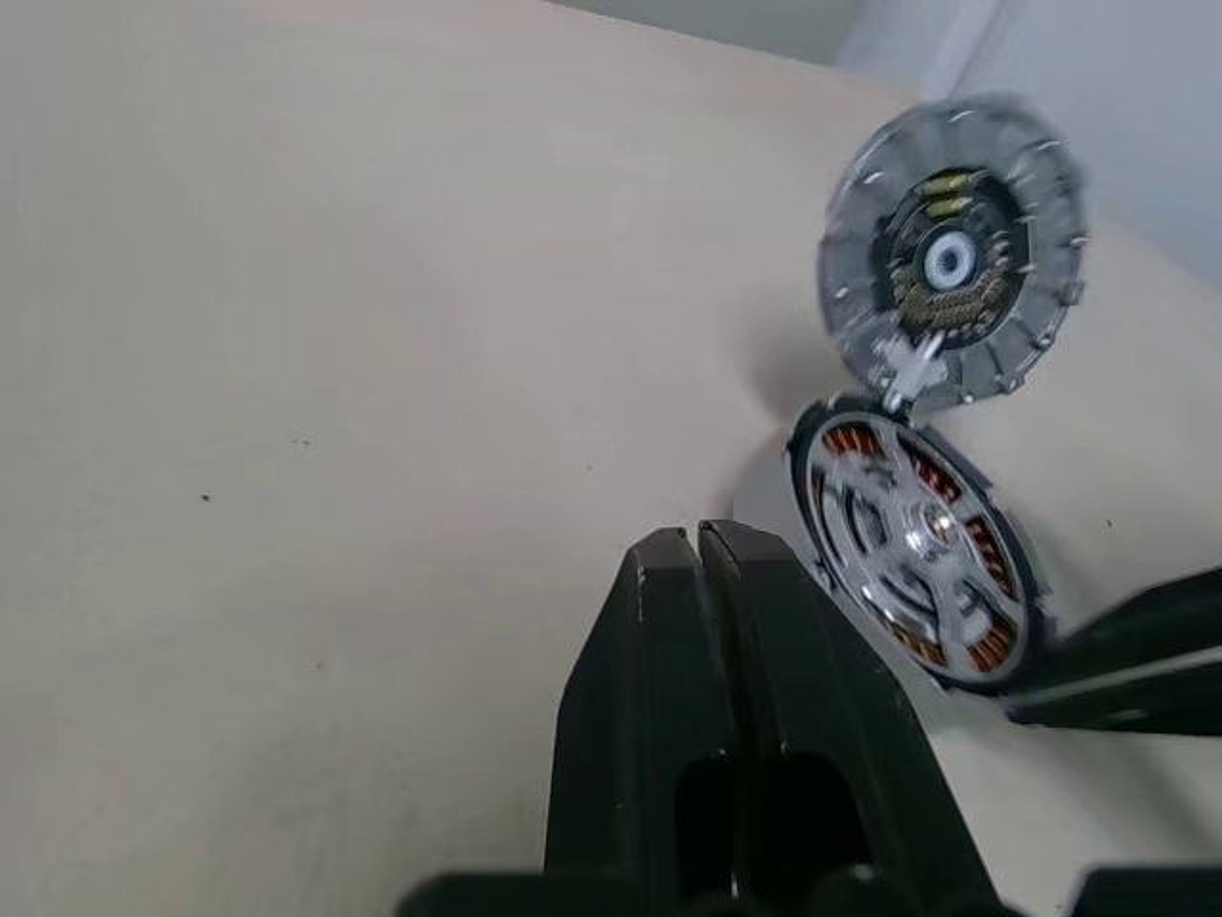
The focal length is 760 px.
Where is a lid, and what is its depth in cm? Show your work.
Pixel: (951, 255)
Edges: (935, 102), (966, 402)
Apparent size = sqrt((966 - 935)**2 + (402 - 102)**2) = 302 px
Physical size ~ 8.5 cm
Distance from the camera = focal length * physical size / apparent size = 760 * 8.5 / 302 = 21.4 cm
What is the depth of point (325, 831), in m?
0.126
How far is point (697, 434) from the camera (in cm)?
23.8
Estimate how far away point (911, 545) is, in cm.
20.1
